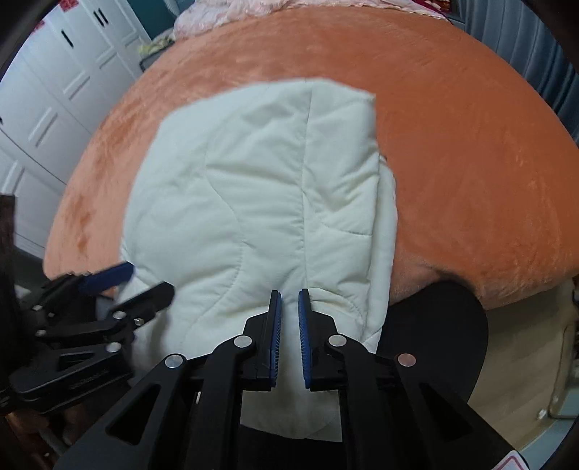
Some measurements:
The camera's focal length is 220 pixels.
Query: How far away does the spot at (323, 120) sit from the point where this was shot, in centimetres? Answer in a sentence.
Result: Seen from the camera, the spot at (323, 120) lies at a depth of 13.4 cm.
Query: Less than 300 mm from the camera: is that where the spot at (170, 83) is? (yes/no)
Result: no
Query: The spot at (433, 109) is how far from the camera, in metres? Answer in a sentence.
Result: The spot at (433, 109) lies at roughly 0.240 m from the camera.
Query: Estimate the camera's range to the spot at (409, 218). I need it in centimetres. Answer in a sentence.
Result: The spot at (409, 218) is at a depth of 18.9 cm.
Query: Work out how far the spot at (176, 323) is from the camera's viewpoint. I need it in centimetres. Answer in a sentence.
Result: The camera sees the spot at (176, 323) at a depth of 12.4 cm.
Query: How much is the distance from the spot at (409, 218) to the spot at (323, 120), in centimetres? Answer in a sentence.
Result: Between the spot at (409, 218) and the spot at (323, 120), the distance is 12.0 cm.
